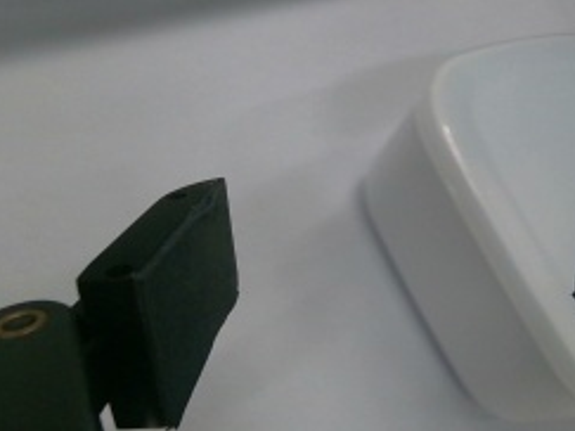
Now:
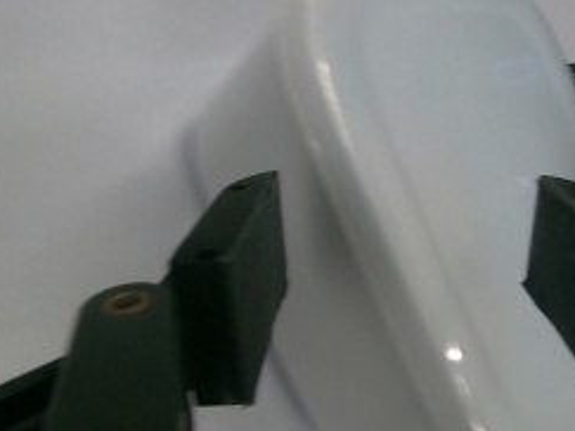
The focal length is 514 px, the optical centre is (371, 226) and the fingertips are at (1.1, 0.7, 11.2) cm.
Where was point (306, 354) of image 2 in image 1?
[455, 334]
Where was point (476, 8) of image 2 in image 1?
[562, 66]
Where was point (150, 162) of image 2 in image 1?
[333, 211]
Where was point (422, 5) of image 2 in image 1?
[517, 74]
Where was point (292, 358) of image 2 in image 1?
[444, 337]
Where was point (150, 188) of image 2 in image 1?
[333, 230]
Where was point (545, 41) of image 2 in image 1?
out of view
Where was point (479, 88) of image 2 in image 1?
[568, 125]
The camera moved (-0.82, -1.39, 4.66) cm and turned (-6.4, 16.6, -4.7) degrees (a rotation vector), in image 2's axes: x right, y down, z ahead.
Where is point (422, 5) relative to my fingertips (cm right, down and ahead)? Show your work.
Match in image 1: (517, 74)
Lens distortion: small
Corrected for the turn = (517, 74) rotated by (6.4, -16.6, 4.7) degrees = (381, 23)
Parallax in x = 381 - 422 = -41 px
Pixels from centre = 381 - 371 = 10 px
Depth = (focal length * move right - pixels from centre * move ahead) / parallax = (514 * (-0.82) - 10 * 4.66) / (-41) = (-421.48 - 46.6) / (-41) = -468.08 / (-41) = 11.4 cm
Right of the camera = (x - centre x) * depth / focal length = (422 - 371) * 11.4 / 514 = 1.1 cm
Down from the camera = (y - centre y) * depth / focal length = (5 - 226) * 11.4 / 514 = -4.9 cm
From the fingertips = (right, down, depth) - fingertips = (1.1, -4.9, 11.4) - (1.1, 0.7, 11.2) = (0.0, -5.6, 0.2) cm
Between the fingers? no
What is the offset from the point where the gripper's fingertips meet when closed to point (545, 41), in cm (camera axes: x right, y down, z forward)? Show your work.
Match in image 1: out of view, so can't triangulate
Estimated depth ~ 16.6 cm
Right of the camera = (x - centre x) * depth / focal length = (545 - 371) * 16.6 / 514 = 5.6 cm
Down from the camera = (y - centre y) * depth / focal length = (41 - 226) * 16.6 / 514 = -6.0 cm
From the fingertips = (right, down, depth) - fingertips = (5.6, -6.0, 16.6) - (1.1, 0.7, 11.2) = (4.5, -6.7, 5.4) cm
Between the fingers? no
